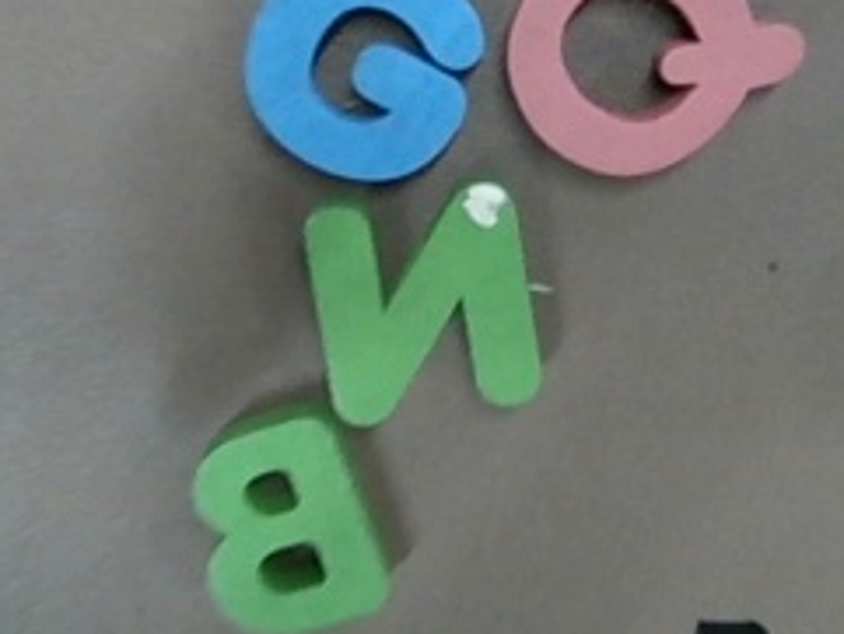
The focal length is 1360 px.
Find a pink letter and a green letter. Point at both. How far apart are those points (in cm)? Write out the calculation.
Pink letter: at (733, 54), depth ≈ 18.0 cm
Green letter: at (467, 264), depth ≈ 18.7 cm
Difference across the image ≈ 4.5 cm
Depth difference = 18.7 − 18.0 = 0.7 cm
Distance = √(difference across the image² + depth difference²) = √(4.5² + 0.7²) = 4.6 cm
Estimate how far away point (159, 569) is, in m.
0.206
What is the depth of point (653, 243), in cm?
19.2
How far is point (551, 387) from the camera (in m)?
0.197
